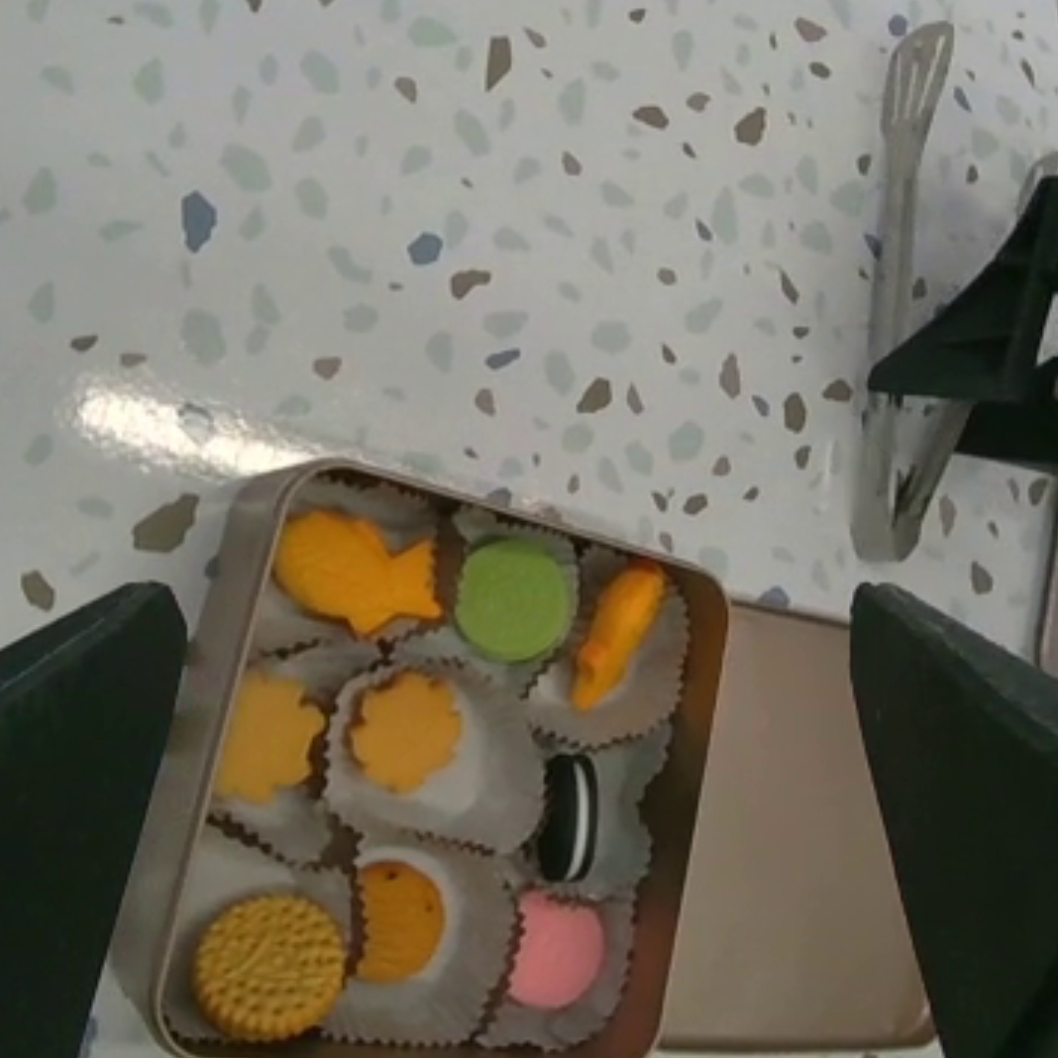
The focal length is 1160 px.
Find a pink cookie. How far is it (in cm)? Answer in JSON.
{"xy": [566, 946], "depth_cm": 43.1}
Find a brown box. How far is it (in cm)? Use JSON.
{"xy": [771, 940], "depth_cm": 50.6}
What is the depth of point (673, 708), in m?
0.458
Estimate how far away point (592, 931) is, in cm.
43.8
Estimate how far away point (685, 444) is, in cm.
51.3
